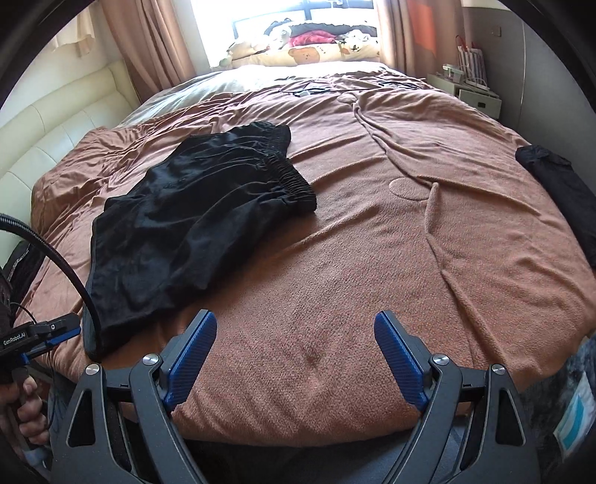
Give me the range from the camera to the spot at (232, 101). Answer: about 69.6 cm
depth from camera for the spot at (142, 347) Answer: about 21.8 cm
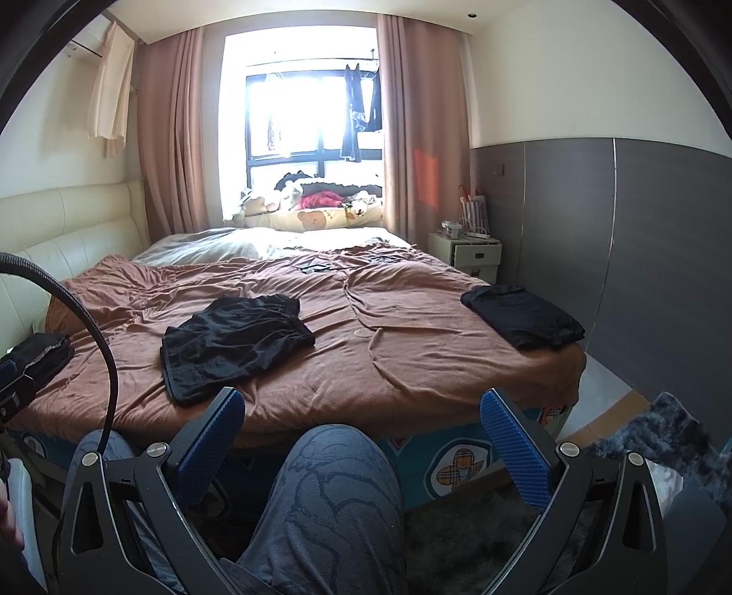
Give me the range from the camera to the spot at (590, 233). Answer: about 105.1 cm
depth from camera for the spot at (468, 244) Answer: about 170.6 cm
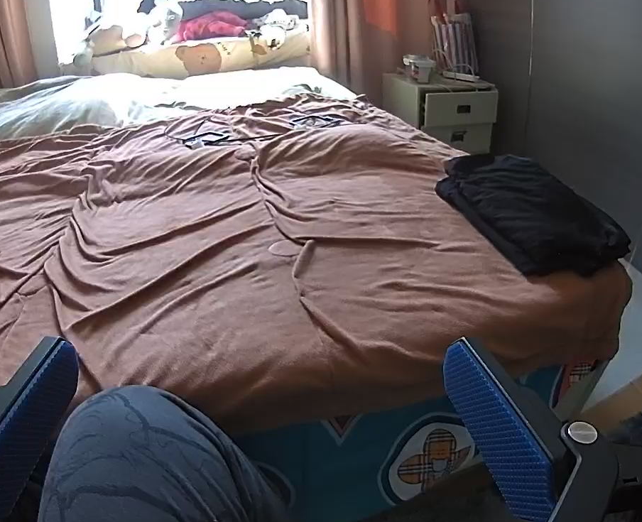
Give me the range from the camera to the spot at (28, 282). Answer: about 43.8 cm
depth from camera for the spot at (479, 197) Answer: about 52.2 cm
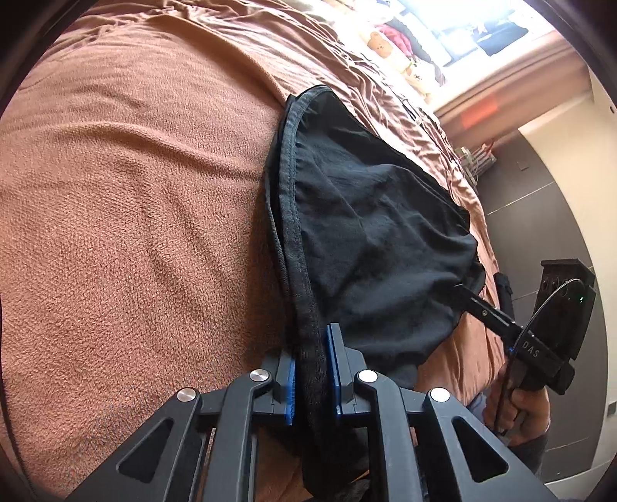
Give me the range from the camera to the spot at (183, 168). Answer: about 11.3 cm
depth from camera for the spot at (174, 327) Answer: about 8.5 cm
